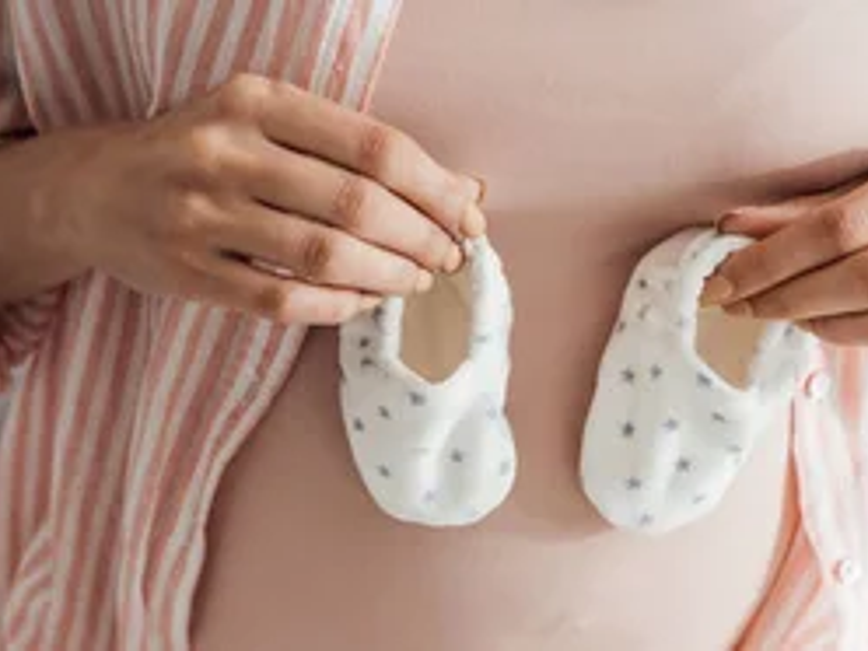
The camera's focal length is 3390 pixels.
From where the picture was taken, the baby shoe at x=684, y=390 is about 1091 mm away.
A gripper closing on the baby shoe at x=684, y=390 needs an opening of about 61 mm.
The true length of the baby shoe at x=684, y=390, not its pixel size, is 100 mm.
